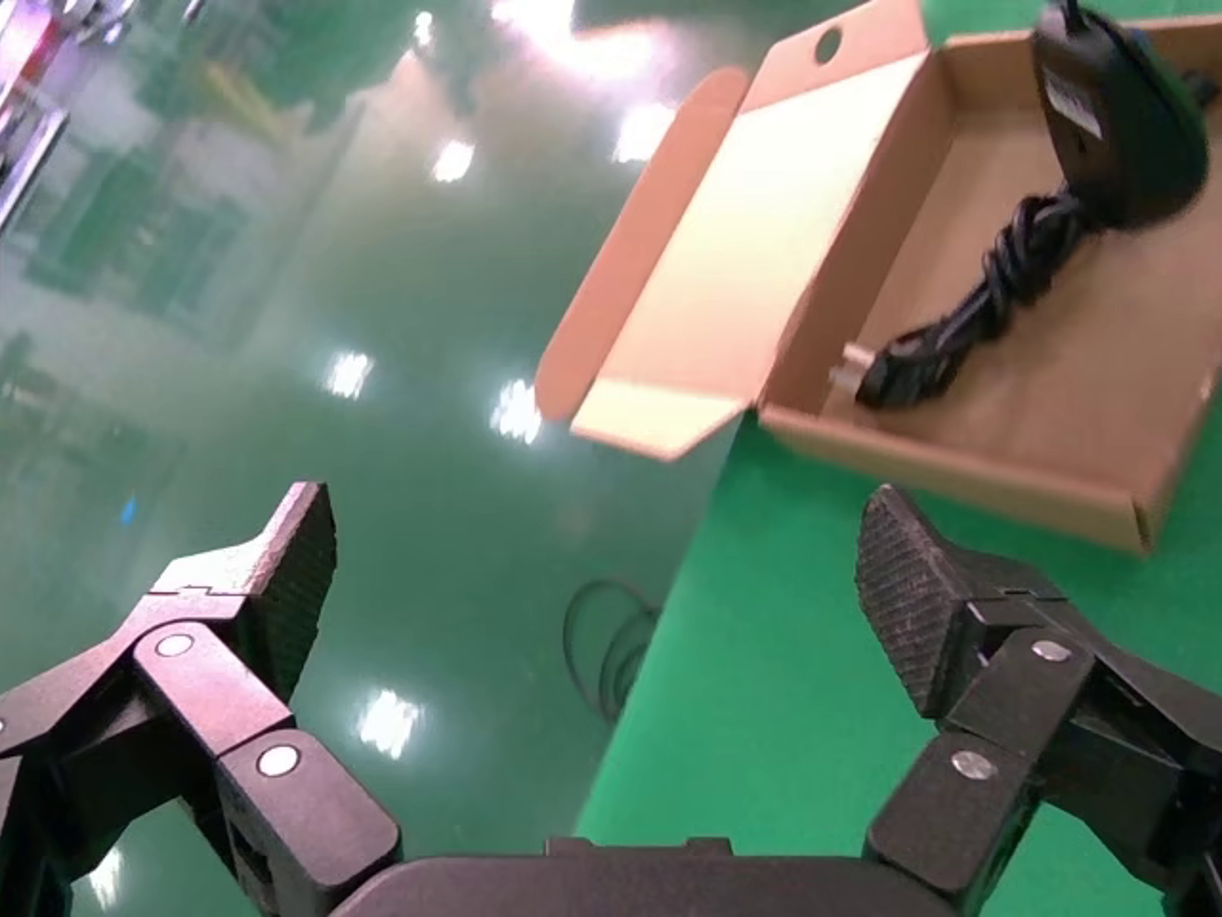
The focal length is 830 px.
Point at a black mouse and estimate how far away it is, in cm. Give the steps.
Location: (1119, 104)
Edges: (1048, 129), (1192, 89)
Span in the image = sqrt((1192 - 1048)^2 + (129 - 89)^2) = 149 px
Real span ≈ 5.5 cm
Depth = focal length * real span / span in the image = 830 * 5.5 / 149 = 30.6 cm
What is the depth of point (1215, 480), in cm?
34.5
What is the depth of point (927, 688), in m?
0.13
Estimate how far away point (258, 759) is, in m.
0.09
